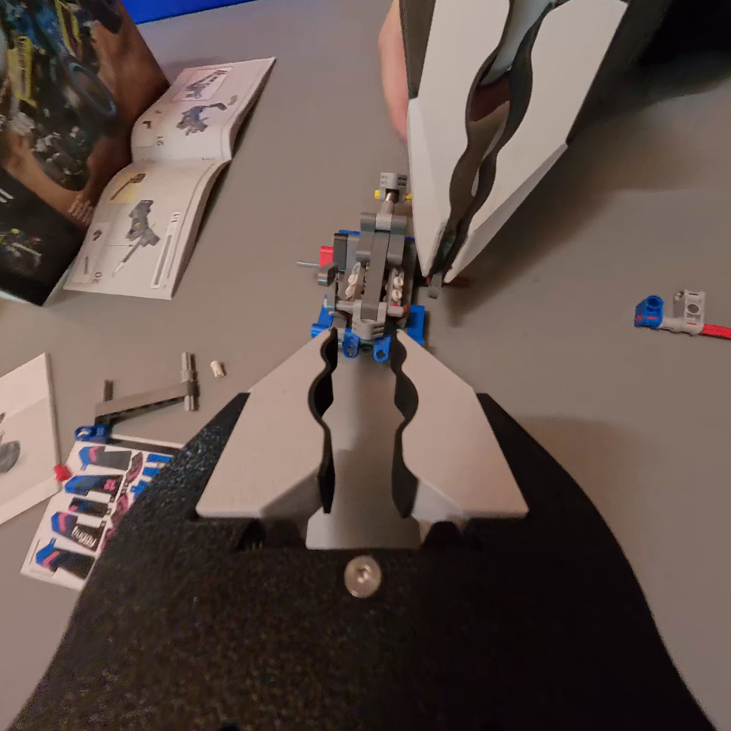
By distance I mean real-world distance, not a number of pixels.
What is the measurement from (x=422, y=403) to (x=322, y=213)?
0.604ft

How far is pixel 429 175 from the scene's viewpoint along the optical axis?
0.120 metres

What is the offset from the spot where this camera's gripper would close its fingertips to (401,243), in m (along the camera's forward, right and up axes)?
(0.007, 0.019, 0.049)

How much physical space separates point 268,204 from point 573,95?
0.643ft

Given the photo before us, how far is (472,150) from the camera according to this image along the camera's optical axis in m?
0.216

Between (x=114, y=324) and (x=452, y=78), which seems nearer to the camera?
(x=452, y=78)

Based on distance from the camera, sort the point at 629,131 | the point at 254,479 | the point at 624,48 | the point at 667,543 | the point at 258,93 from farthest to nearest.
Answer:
the point at 258,93 > the point at 629,131 > the point at 667,543 > the point at 624,48 > the point at 254,479

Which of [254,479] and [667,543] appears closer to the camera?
[254,479]

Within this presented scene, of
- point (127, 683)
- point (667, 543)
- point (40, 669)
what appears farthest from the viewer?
point (40, 669)

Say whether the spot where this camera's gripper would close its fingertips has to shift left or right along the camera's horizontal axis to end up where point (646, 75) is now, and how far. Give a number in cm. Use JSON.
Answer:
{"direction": "right", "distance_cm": 19.2}

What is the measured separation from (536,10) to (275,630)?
0.205m

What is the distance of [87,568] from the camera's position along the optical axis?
165 millimetres

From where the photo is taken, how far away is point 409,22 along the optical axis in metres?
0.105

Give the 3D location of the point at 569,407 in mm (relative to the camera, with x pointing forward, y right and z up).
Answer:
(150, 100, -21)

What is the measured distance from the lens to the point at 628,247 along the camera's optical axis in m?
0.172

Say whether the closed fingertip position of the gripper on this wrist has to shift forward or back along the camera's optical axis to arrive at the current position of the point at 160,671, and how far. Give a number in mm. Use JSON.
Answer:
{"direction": "back", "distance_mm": 112}

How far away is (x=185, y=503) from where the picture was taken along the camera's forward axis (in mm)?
64

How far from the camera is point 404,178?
0.177 m

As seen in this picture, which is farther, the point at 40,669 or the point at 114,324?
the point at 114,324

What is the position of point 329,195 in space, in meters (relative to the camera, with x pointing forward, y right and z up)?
(0.227, -0.026, 0.126)

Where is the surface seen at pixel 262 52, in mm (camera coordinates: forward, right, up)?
(306, -103, 313)

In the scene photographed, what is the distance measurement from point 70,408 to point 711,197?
1.345 ft

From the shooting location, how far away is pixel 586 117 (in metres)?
0.112

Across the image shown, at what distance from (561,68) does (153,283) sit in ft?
0.843

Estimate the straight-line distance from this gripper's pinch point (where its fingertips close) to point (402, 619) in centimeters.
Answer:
11.9

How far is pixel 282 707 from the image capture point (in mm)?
38

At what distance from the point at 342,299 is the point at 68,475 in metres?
0.197
